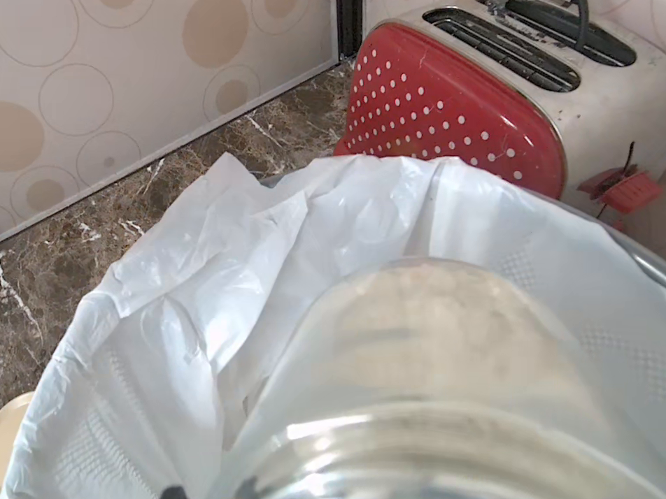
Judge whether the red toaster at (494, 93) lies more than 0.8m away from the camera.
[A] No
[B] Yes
[A]
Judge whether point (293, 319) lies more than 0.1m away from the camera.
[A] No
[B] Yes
[B]
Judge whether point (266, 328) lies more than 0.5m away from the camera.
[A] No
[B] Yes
[A]
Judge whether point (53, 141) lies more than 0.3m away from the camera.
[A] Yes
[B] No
[A]
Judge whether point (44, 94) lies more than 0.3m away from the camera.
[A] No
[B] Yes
[B]
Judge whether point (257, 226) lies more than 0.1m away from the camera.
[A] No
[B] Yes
[B]
